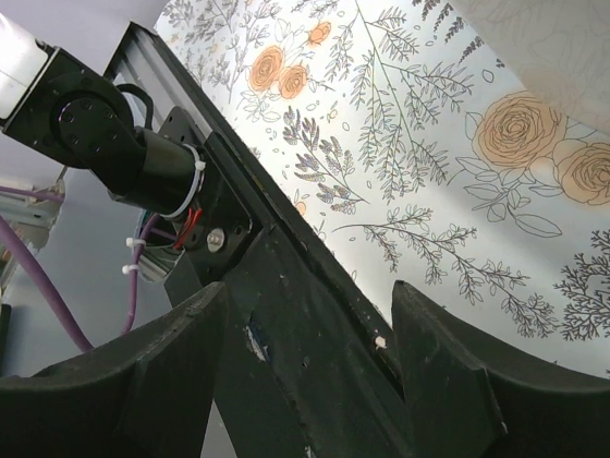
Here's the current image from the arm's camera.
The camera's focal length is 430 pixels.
ok so the spot at (395,256) and the spot at (328,196), which one is further away from the camera in this shot

The spot at (328,196)

ok so the spot at (398,195) and the spot at (75,196), which one is further away from the camera in this shot

The spot at (75,196)

Distance of the spot at (264,405) from the lens?

267 mm

